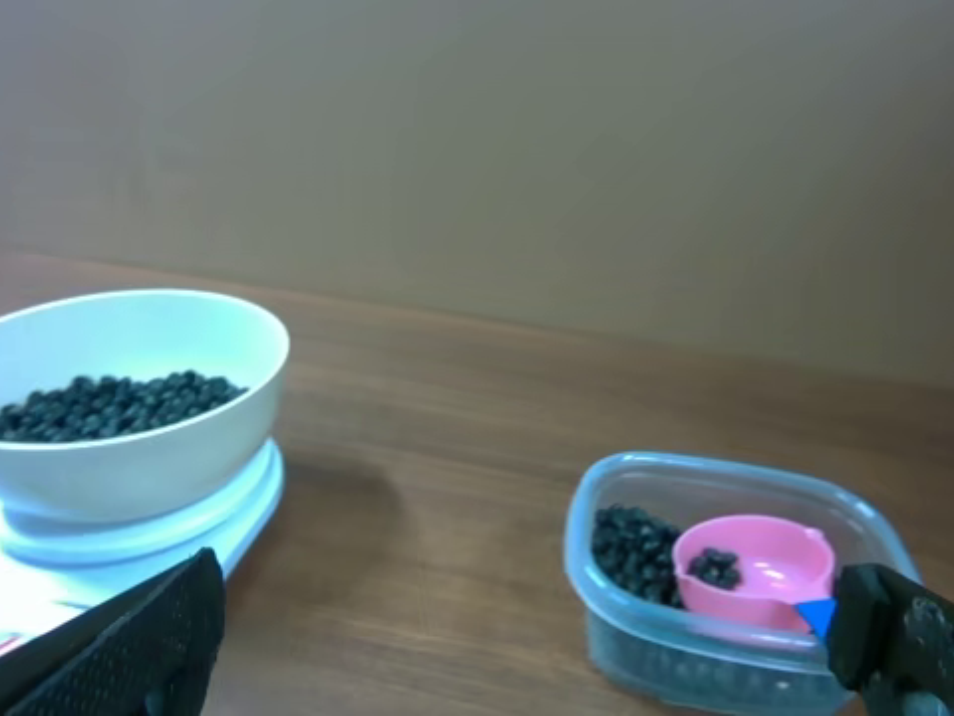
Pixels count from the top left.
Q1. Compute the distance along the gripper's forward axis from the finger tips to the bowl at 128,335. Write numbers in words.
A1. Thirty centimetres.

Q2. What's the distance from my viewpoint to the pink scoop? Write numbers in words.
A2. Thirty-three centimetres.

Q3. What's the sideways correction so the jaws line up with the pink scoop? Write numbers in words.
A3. Right by thirteen centimetres.

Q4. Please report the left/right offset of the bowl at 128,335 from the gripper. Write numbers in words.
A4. Left by twenty-six centimetres.

